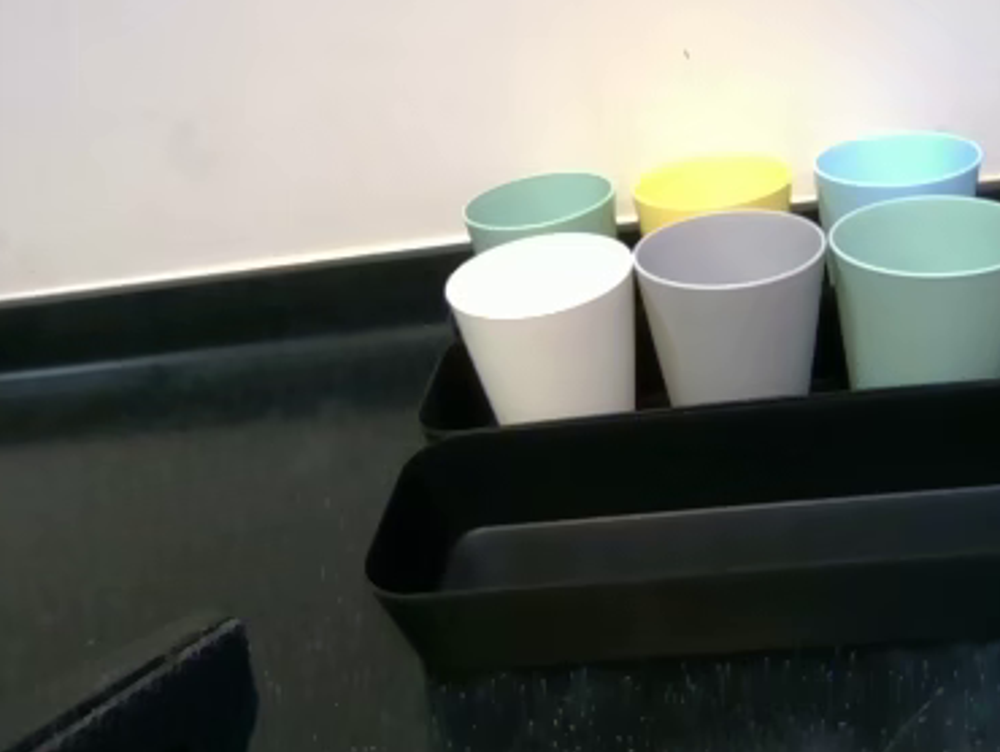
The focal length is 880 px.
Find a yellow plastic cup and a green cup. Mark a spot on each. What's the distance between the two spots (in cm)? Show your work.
Yellow plastic cup: at (714, 182), depth ~ 42.8 cm
Green cup: at (931, 250), depth ~ 35.7 cm
Offset in the image plane ~ 9.3 cm
Depth offset = 42.8 - 35.7 = 7.1 cm
Distance = sqrt(offset in the image plane**2 + depth offset**2) = sqrt(9.3**2 + 7.1**2) = 11.7 cm
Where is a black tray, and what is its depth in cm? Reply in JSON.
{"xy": [960, 509], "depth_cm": 32.5}
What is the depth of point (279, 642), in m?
0.320
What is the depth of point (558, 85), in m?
0.449
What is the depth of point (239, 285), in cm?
50.6
